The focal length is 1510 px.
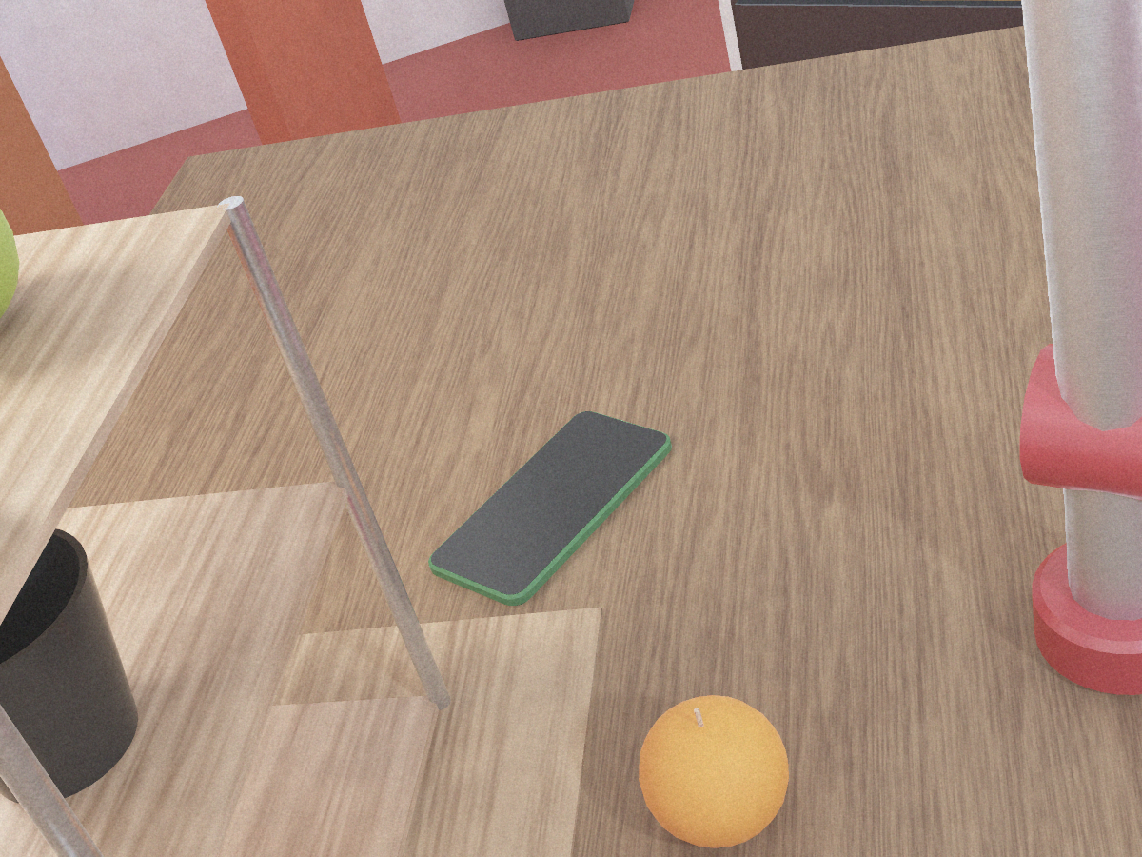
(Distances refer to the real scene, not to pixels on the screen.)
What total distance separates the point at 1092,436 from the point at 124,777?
40.7cm

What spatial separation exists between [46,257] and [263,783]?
0.297 meters

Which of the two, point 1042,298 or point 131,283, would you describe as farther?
point 1042,298

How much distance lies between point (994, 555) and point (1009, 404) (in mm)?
125

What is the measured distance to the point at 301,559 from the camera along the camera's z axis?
658 mm

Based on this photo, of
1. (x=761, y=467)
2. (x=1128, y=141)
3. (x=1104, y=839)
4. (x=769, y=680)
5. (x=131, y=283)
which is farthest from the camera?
(x=761, y=467)

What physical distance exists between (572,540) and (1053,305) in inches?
13.37

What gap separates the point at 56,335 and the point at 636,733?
13.51 inches

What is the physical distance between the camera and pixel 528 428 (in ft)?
3.155

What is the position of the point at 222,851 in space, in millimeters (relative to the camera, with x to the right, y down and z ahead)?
(-169, 205, 735)

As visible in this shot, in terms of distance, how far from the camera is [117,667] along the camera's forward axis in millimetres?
581

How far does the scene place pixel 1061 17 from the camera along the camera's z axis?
497 mm

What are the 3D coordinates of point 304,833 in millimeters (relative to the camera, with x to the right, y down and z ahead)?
(-129, 196, 732)

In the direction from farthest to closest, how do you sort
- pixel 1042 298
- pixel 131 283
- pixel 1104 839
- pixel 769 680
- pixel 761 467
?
1. pixel 1042 298
2. pixel 761 467
3. pixel 769 680
4. pixel 1104 839
5. pixel 131 283

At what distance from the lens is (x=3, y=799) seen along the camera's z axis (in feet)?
1.920

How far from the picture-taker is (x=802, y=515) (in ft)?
2.749

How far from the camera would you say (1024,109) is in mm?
1130

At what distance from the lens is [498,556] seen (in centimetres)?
85.8

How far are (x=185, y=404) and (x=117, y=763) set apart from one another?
525mm

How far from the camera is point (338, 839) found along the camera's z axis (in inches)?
28.50

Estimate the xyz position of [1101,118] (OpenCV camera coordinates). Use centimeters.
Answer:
(18.1, -10.6, 51.7)

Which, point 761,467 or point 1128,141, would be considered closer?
point 1128,141
